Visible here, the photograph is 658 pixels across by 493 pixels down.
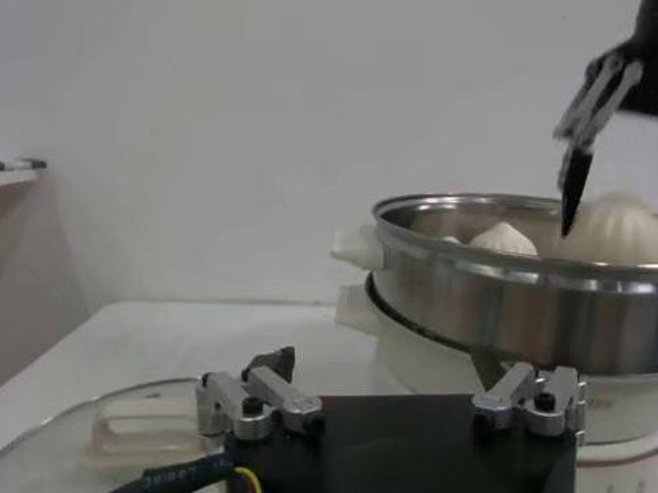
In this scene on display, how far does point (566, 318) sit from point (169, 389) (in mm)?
416

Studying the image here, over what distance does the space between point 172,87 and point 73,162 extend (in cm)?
19.6

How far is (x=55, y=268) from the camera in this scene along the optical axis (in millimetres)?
749

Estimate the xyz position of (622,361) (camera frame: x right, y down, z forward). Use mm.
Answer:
(181, 71, 257)

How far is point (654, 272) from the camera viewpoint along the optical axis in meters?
0.240

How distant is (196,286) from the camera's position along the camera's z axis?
0.749 metres

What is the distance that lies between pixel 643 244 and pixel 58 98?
755 millimetres

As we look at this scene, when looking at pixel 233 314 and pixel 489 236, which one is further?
pixel 233 314

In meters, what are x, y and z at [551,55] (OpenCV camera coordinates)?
(0.327, -0.281, 0.623)

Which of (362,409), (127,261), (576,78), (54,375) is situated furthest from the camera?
(127,261)

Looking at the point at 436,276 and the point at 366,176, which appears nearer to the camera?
the point at 436,276

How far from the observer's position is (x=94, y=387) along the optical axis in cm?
50.7

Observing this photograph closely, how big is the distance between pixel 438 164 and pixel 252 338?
1.250ft

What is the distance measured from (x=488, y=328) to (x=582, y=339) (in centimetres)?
5.6

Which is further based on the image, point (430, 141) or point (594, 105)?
point (430, 141)

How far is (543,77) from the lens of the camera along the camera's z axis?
63.2 centimetres

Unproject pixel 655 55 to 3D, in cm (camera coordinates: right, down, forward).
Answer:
(20.0, -11.7, 25.4)

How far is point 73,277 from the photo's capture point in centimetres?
75.3

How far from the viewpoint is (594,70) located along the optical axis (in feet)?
0.895

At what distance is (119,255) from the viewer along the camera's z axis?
73.8cm

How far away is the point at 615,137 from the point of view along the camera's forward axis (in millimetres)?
650

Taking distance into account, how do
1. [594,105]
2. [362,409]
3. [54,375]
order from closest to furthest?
[362,409] < [594,105] < [54,375]

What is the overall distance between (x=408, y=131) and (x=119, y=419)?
20.55 inches
